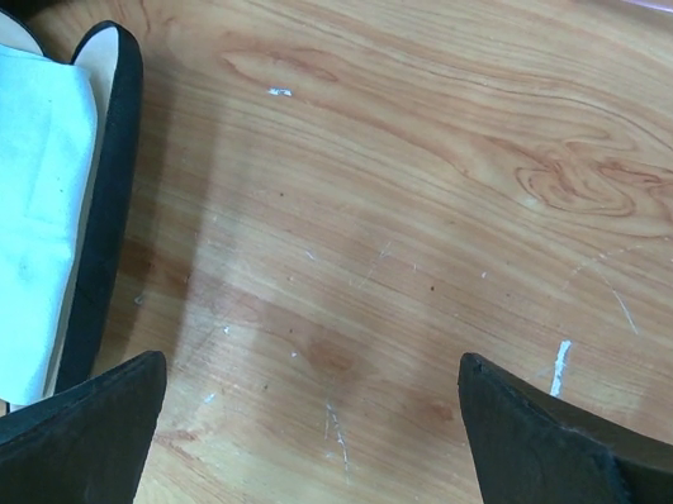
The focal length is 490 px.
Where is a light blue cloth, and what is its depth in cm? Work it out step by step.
Location: (12, 113)
Edges: (12, 51), (12, 402)
Size in pixels = 402 - 51 = 351 px
True size: about 13.6 cm
Distance from the camera = focal length * true size / size in pixels = 490 * 13.6 / 351 = 19.0 cm
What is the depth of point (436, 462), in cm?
19.7
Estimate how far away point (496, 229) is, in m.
0.191
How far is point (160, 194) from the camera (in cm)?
20.3
